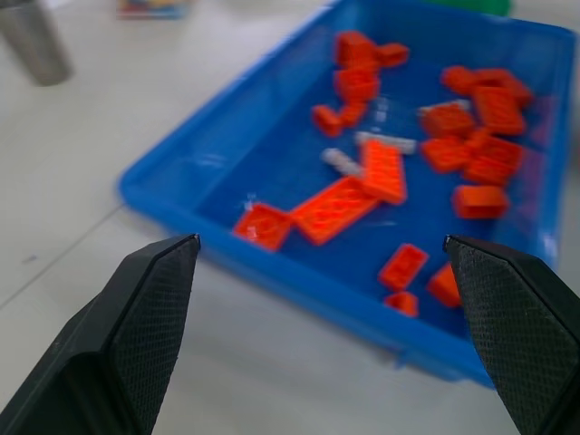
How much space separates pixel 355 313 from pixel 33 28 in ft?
1.369

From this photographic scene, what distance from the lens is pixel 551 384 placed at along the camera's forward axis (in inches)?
2.39

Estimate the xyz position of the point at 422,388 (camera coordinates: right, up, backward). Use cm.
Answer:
(7.0, -8.7, -18.5)

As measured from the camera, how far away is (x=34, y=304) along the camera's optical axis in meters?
0.229

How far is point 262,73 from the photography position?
0.284 metres

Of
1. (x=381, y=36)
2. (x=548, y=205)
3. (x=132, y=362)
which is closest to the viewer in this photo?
(x=132, y=362)

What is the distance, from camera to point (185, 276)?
3.50 inches

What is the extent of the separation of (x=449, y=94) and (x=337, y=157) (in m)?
0.158

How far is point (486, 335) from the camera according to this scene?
81mm

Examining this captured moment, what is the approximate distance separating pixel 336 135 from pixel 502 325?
25.8 cm

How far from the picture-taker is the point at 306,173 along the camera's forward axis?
0.286m

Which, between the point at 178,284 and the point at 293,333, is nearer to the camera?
the point at 178,284

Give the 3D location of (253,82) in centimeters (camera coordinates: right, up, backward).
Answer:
(-2.7, 10.7, -27.7)

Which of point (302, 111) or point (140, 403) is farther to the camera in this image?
point (302, 111)

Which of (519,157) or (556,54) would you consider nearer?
(519,157)

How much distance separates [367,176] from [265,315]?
0.119 meters

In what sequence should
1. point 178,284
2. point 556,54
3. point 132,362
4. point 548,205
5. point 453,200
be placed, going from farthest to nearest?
1. point 556,54
2. point 453,200
3. point 548,205
4. point 178,284
5. point 132,362

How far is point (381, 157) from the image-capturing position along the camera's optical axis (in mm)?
270

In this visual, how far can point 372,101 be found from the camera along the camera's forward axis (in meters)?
0.345

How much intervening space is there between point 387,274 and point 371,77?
0.667ft

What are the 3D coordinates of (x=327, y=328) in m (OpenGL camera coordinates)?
(0.023, -0.063, -0.208)

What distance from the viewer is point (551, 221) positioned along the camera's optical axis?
0.183 metres

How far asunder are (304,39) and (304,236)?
0.640ft
